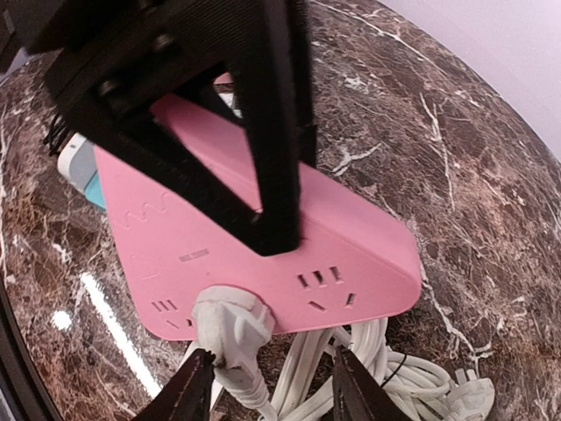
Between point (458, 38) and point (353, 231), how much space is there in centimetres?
53.1

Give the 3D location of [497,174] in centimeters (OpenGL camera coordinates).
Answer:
(28.4, 4.7, -30.4)

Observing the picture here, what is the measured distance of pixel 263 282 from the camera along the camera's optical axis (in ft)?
0.359

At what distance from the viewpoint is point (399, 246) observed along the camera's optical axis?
0.326ft

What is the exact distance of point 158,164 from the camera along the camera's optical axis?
7.9 centimetres

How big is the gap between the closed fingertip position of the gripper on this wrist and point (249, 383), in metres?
0.022

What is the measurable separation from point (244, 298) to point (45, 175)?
0.295 metres

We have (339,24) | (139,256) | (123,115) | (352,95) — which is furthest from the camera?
(339,24)

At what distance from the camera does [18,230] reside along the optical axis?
23.8cm

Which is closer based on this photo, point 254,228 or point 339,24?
point 254,228

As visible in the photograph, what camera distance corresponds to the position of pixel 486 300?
9.45 inches

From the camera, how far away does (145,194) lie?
0.333 ft

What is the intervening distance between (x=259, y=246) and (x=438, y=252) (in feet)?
0.769

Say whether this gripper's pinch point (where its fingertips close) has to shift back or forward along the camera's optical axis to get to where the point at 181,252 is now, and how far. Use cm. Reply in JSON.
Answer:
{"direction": "forward", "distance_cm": 1.9}

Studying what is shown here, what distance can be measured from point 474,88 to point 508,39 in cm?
11.8

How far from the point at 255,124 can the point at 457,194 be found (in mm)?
302

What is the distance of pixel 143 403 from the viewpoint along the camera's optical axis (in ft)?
0.625

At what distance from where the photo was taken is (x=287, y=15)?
0.282ft

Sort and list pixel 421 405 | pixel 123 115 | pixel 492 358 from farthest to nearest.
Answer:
1. pixel 492 358
2. pixel 421 405
3. pixel 123 115

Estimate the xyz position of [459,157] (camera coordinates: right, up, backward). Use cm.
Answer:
(22.4, 6.4, -30.7)

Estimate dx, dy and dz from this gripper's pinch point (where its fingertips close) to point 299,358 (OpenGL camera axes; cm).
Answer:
(1.6, -3.7, -7.4)

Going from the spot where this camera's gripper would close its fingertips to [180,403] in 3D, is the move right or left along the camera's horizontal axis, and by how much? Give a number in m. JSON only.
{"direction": "left", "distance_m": 0.023}

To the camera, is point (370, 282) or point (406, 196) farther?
point (406, 196)

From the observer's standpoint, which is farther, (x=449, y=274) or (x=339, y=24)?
(x=339, y=24)

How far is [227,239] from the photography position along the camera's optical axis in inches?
4.07

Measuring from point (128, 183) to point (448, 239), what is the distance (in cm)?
28.3

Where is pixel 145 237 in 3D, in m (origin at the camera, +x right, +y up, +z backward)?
(-0.051, -0.010, -0.113)
